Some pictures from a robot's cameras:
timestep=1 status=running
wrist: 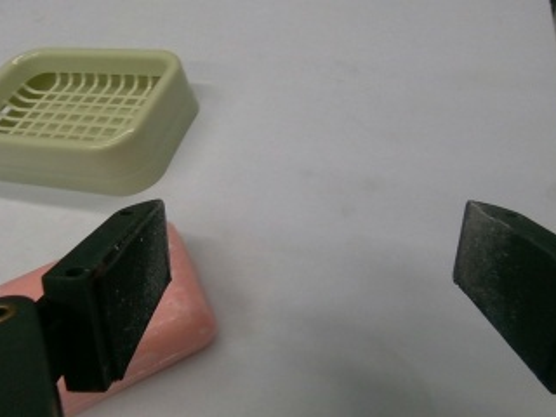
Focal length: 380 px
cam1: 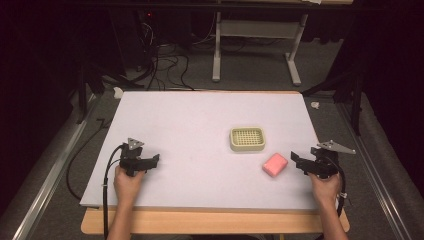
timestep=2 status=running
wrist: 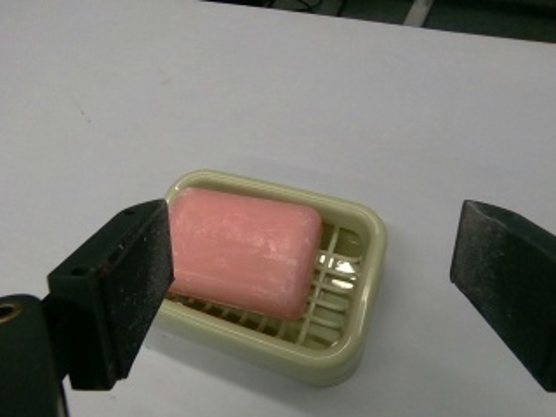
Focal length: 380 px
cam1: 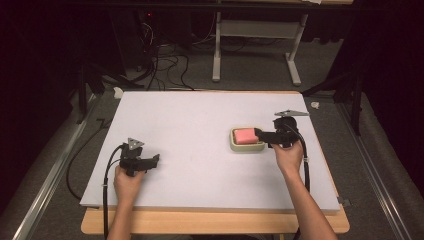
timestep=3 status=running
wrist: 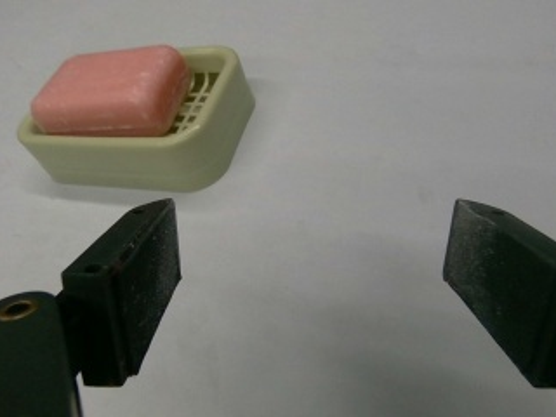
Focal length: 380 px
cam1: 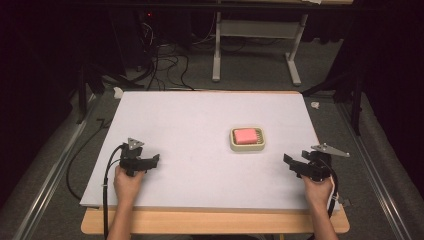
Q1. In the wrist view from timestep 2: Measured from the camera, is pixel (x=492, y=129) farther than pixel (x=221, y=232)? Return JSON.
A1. {"answer": true}

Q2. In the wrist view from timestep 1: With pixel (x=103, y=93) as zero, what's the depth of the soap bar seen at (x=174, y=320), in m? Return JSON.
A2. {"answer_m": -0.106}

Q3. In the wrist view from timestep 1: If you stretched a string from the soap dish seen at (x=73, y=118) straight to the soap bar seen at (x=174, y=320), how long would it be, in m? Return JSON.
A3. {"answer_m": 0.160}

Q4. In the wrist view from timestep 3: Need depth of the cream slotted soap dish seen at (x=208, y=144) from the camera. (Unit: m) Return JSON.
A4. {"answer_m": 0.188}

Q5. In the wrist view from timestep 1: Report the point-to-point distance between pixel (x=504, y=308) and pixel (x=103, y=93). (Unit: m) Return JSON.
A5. {"answer_m": 0.238}

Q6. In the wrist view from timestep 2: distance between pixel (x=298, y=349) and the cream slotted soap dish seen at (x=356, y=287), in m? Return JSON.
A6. {"answer_m": 0.039}

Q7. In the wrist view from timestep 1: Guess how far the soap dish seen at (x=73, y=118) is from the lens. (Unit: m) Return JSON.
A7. {"answer_m": 0.225}

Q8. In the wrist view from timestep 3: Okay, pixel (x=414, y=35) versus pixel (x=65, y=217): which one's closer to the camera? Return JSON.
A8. {"answer": "pixel (x=65, y=217)"}

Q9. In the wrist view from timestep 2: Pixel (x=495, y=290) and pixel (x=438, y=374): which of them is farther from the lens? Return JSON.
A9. {"answer": "pixel (x=438, y=374)"}

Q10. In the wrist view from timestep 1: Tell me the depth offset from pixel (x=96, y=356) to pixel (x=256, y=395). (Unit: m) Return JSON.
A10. {"answer_m": 0.067}

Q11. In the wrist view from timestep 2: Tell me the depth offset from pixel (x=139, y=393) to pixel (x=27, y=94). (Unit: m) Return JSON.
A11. {"answer_m": 0.154}

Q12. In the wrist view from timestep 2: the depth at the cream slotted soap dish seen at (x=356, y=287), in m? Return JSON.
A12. {"answer_m": 0.172}

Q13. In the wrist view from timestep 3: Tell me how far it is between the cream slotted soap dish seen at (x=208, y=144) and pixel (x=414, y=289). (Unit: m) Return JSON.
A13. {"answer_m": 0.115}

